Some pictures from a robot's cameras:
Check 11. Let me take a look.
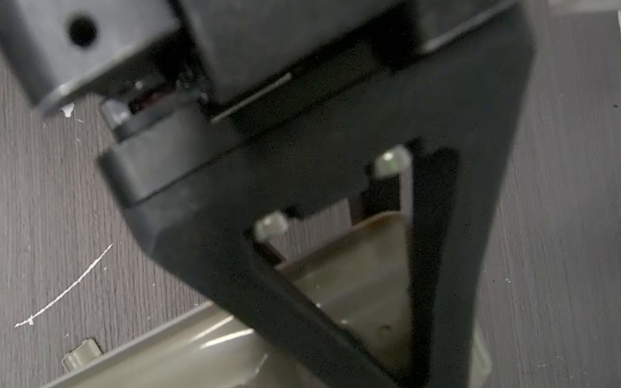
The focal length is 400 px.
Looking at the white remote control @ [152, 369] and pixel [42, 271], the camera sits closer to the white remote control @ [152, 369].
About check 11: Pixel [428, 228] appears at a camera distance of eight centimetres.
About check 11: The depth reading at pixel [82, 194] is twenty-five centimetres.
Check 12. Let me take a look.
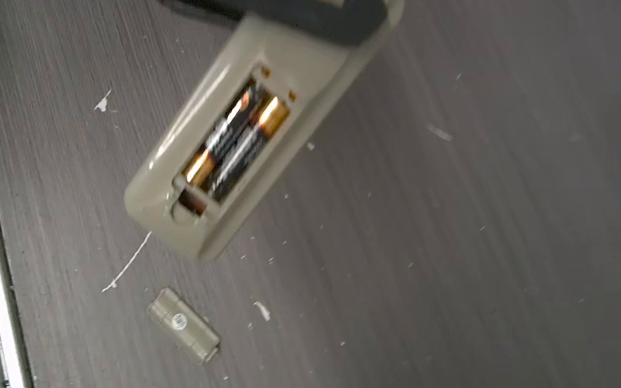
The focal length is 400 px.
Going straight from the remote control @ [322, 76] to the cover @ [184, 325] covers twenty-one centimetres.
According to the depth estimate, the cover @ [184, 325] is twenty-eight centimetres from the camera.
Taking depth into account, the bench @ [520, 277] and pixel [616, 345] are nine centimetres apart.
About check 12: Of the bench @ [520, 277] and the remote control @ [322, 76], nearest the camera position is the remote control.
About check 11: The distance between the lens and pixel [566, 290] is forty-eight centimetres.
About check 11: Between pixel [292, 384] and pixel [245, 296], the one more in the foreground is pixel [245, 296].
